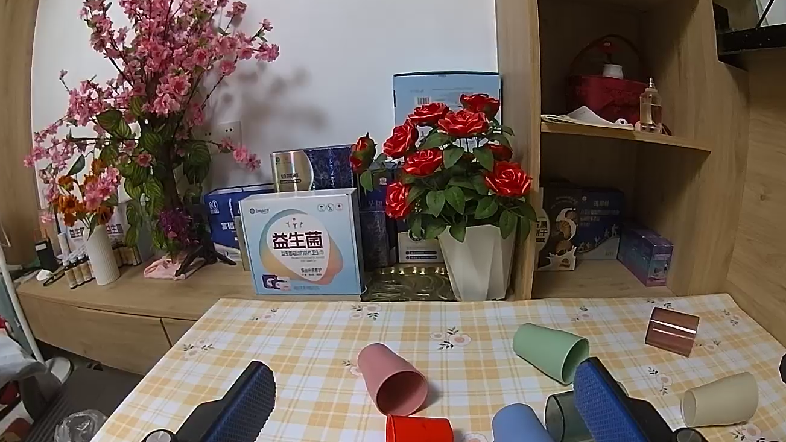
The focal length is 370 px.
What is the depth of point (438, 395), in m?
0.491
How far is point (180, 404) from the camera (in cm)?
43.8
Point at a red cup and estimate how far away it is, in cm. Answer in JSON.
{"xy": [419, 441], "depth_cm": 35.3}
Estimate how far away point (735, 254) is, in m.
0.656
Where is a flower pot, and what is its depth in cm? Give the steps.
Pixel: (479, 261)
Edge pixels: (446, 264), (511, 261)
Span in pixels = sqrt((511 - 446)^2 + (264 - 261)^2) = 65 px
Real span: about 13.3 cm
Distance from the camera = focal length * real span / span in pixels = 370 * 13.3 / 65 = 75.7 cm
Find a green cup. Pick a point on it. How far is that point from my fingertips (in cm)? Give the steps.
Where the fingertips would meet: at (421, 352), depth: about 13.1 cm
Green cup: at (553, 351), depth: about 48.5 cm
Forward = object depth - fingertip depth = 48.5 - 13.1 = 35.4 cm
Right of the fingertips: about 18.3 cm
Down from the fingertips: about 9.9 cm
Total distance = sqrt(forward^2 + right^2 + down^2) = sqrt(35.4^2 + 18.3^2 + 9.9^2) = 41.1 cm
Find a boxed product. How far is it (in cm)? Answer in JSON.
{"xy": [302, 239], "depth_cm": 80.0}
